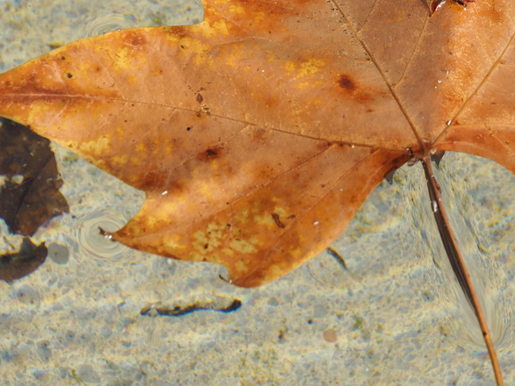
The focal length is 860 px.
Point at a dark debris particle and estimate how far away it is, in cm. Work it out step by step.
Location: (189, 309)
Edge pixels: (140, 311), (241, 306)
Apparent size = √((241 − 140)² + (311 − 306)²) = 101 px
Real size ≈ 2.4 cm
Distance from the camera = focal length × real size / apparent size = 860 × 2.4 / 101 = 20.4 cm
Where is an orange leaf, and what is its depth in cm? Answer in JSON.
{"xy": [362, 58], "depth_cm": 15.8}
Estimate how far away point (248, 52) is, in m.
0.158
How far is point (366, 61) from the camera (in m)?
0.158
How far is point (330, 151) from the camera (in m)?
0.159
